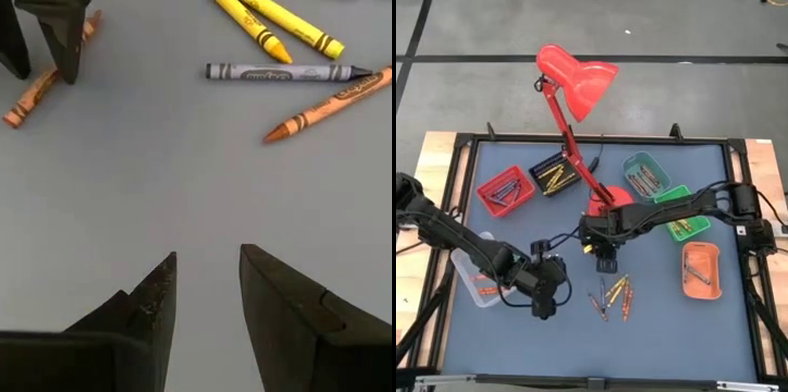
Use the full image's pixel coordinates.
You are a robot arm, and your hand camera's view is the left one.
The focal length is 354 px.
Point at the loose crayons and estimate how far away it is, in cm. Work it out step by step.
Pixel: (283, 72)
Opposite edges: (206, 70), (371, 73)
Size in pixels = sqrt((371 - 206)**2 + (73 - 70)**2) = 165 px
Actual size ~ 9.1 cm
Depth = focal length * actual size / size in pixels = 354 * 9.1 / 165 = 19.5 cm
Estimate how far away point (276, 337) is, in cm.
7.5
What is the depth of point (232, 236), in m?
0.18
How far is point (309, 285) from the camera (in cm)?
7.7
